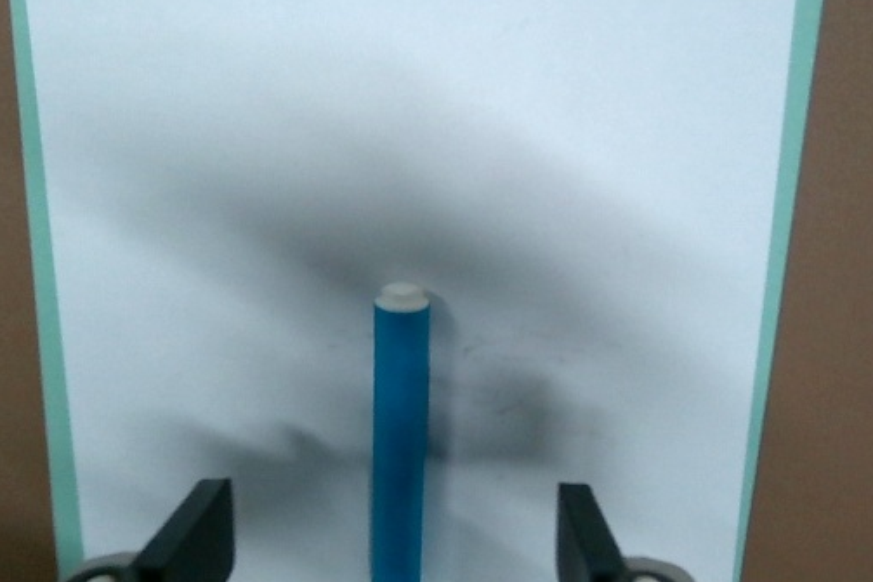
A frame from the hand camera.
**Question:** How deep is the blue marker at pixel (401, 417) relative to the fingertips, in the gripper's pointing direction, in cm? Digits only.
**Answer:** 3

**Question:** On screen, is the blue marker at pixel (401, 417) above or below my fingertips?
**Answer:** above

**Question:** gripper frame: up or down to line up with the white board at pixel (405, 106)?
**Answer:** up

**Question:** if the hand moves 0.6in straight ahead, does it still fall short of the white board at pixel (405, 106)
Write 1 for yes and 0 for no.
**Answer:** 1

